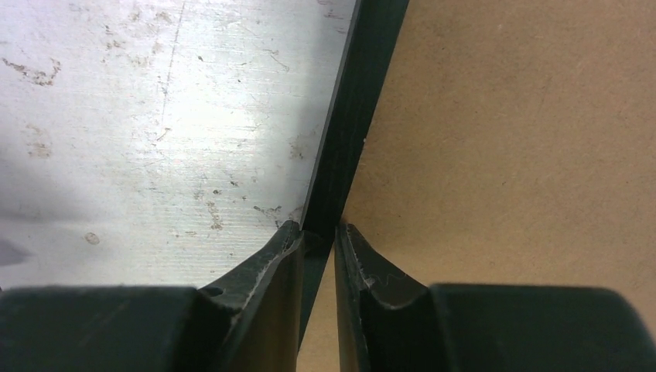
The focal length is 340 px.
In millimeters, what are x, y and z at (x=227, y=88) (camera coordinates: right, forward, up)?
(-38, 130, 38)

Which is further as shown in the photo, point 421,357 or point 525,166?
point 525,166

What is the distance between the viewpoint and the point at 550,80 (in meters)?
0.128

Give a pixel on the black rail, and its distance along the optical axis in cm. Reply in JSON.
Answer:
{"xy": [363, 94], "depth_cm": 11.9}

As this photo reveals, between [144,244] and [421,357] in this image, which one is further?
[144,244]

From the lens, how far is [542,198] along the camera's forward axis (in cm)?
15.3

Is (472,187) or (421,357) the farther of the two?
(472,187)

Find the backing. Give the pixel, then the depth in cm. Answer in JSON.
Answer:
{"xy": [526, 139], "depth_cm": 13.9}

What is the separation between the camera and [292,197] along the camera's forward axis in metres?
0.155

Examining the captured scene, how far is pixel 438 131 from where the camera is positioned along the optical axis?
0.134 m

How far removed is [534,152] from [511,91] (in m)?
0.031

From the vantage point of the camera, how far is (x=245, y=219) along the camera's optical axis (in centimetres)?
16.0

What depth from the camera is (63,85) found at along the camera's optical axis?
0.127 m

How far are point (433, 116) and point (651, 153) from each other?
0.102 meters

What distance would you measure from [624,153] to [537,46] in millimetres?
68

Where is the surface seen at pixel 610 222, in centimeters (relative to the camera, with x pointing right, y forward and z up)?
(13.8, 16.1, -1.8)

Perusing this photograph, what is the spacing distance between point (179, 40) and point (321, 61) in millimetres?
52

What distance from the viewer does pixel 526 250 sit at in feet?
0.544

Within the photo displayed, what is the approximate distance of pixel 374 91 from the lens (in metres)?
0.119
